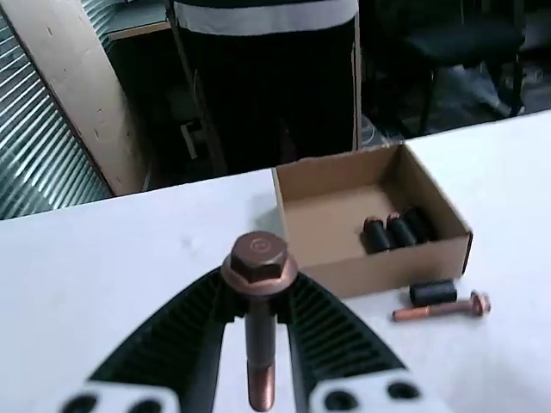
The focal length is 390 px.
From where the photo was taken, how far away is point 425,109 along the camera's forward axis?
1.763 metres

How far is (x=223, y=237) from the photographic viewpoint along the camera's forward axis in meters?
0.440

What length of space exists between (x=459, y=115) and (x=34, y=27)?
1755mm

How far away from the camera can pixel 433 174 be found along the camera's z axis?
0.471m

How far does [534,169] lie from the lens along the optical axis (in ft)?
1.474

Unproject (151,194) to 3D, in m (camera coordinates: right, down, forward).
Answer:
(-0.172, -0.017, 0.534)

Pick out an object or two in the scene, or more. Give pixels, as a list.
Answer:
- copper bolt [259, 336]

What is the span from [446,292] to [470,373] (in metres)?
0.064

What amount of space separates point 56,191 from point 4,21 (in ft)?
1.311

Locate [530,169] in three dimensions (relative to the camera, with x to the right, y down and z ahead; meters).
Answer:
(0.294, -0.043, 0.450)

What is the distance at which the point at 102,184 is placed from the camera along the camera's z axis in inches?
44.34

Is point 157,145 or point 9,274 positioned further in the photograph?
point 157,145

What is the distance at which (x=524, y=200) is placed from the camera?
0.415m

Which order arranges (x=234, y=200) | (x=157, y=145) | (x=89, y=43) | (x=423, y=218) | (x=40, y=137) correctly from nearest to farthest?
(x=423, y=218)
(x=234, y=200)
(x=40, y=137)
(x=89, y=43)
(x=157, y=145)

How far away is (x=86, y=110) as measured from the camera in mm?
1116

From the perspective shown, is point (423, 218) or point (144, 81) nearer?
point (423, 218)

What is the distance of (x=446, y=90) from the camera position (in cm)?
208.4

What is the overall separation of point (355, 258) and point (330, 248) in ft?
0.264
